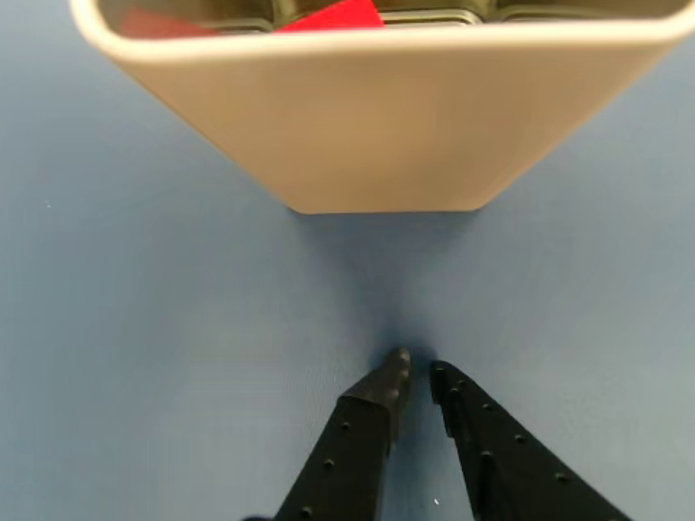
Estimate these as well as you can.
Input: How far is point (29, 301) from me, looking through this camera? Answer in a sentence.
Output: It's about 14.5 centimeters away.
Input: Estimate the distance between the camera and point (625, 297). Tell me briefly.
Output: Estimated at 12.6 centimeters.
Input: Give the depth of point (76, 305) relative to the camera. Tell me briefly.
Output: About 14.3 centimeters from the camera.
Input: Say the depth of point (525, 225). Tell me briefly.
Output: Maybe 12.8 centimeters.
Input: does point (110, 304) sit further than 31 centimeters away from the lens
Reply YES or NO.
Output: NO.
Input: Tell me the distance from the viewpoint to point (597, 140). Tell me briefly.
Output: 12.5 centimeters.
